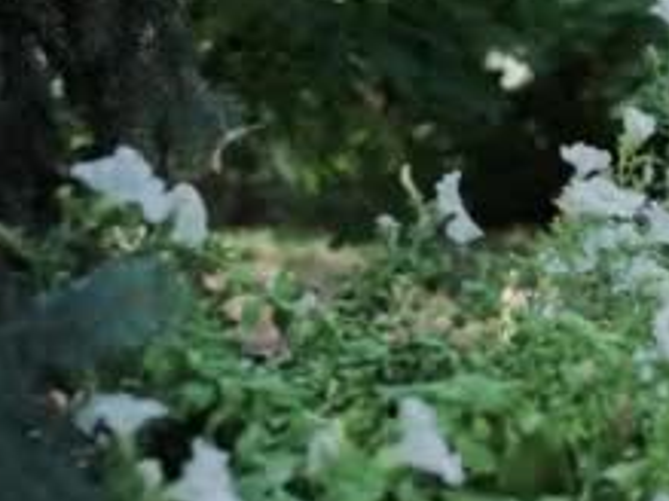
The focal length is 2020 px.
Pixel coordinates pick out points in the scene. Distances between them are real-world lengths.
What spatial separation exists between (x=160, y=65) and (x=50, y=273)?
2.64 ft

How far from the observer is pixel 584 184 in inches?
72.3

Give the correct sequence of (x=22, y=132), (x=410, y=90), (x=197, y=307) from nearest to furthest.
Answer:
(x=197, y=307) → (x=22, y=132) → (x=410, y=90)

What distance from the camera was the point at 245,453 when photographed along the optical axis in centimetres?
141

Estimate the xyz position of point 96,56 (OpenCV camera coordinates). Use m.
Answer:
(-0.26, -0.21, 2.20)

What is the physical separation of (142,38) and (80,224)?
29.0 inches

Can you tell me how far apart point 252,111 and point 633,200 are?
7.41ft

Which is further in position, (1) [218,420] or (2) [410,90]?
(2) [410,90]

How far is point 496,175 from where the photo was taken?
8.49 m

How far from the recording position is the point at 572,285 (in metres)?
1.81

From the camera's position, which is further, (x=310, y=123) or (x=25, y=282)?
(x=310, y=123)

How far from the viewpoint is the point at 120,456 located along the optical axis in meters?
1.31

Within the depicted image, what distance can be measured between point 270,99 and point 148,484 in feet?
9.17

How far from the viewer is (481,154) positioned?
26.3 ft

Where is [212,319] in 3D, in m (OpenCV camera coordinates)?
(-0.10, 0.05, 1.61)

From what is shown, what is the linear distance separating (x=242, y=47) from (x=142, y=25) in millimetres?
1790

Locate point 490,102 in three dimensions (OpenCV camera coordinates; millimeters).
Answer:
(330, -315, 4277)

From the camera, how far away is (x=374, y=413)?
1.47 metres

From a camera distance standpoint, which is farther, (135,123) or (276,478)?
(135,123)

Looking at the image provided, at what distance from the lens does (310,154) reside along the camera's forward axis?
4.28 meters

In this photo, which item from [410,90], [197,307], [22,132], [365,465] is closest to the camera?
[365,465]

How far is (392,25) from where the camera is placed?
423cm

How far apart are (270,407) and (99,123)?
0.87 m
